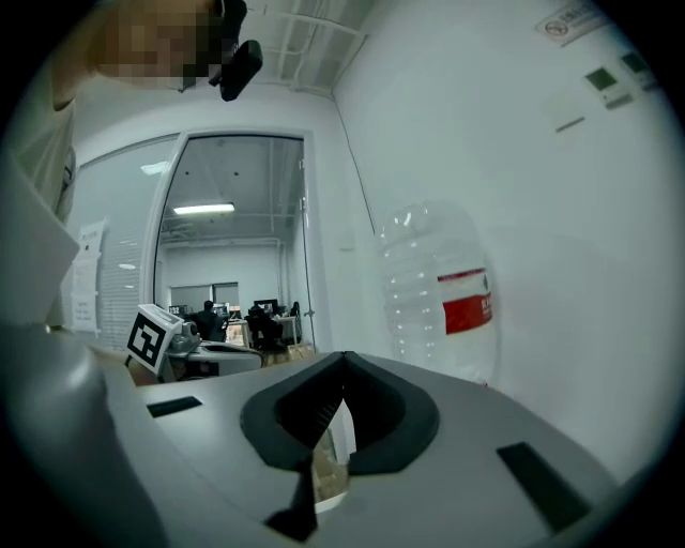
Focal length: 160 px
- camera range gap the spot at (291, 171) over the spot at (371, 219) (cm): 179
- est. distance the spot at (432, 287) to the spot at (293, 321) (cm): 397
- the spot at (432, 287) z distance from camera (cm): 26
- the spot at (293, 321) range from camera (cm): 379
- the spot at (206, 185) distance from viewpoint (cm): 249
